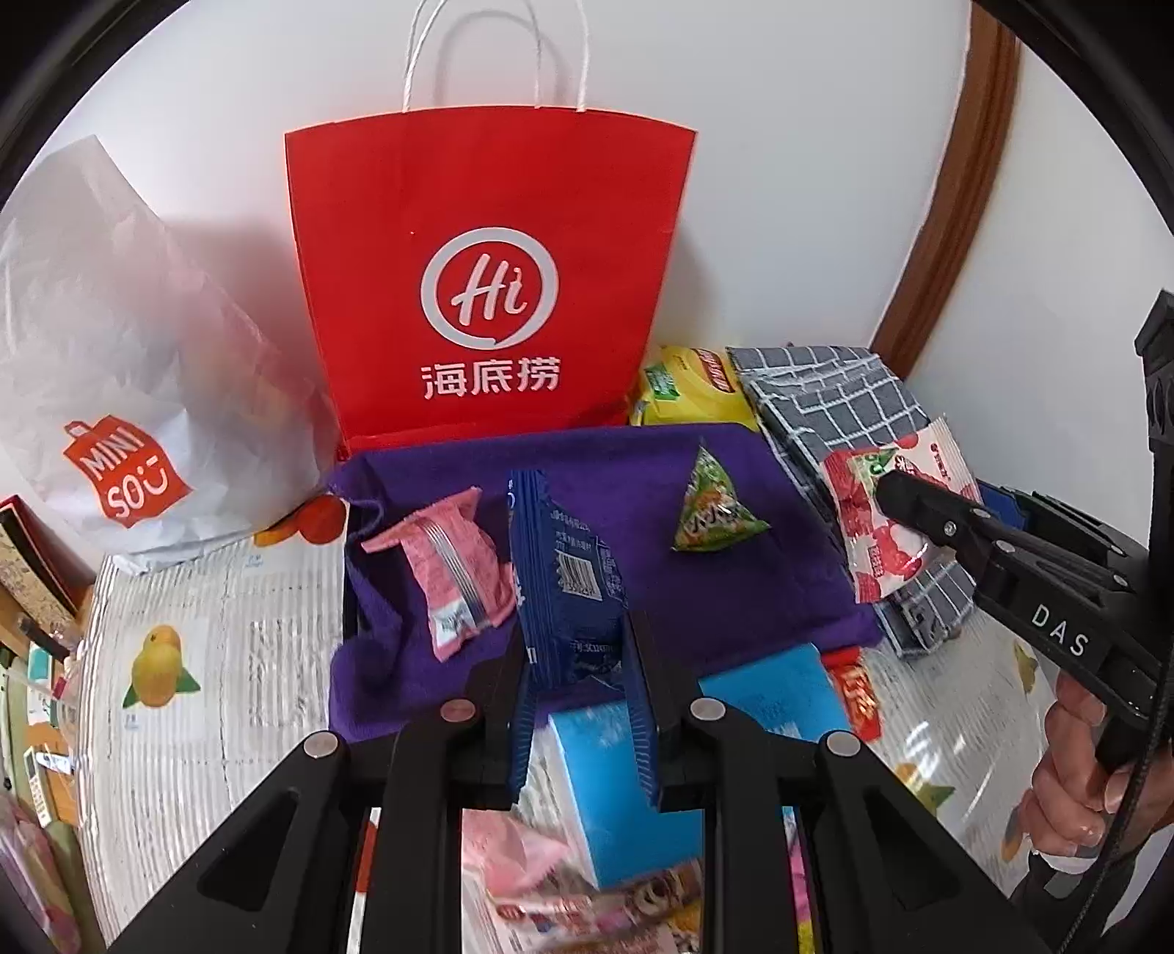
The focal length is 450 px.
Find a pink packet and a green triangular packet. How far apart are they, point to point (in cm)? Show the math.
Pink packet: at (456, 573), depth ≈ 24.1 cm
Green triangular packet: at (712, 507), depth ≈ 30.6 cm
Offset in the image plane ≈ 16.5 cm
Depth offset = 30.6 - 24.1 = 6.5 cm
Total distance = √(offset in the image plane² + depth offset²) = √(16.5² + 6.5²) = 17.7 cm
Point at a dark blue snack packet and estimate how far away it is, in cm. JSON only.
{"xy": [566, 580], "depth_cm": 10.6}
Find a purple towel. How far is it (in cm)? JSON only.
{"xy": [602, 470], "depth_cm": 36.3}
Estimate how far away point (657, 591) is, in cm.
30.1
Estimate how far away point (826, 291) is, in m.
0.45
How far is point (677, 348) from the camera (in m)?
0.43
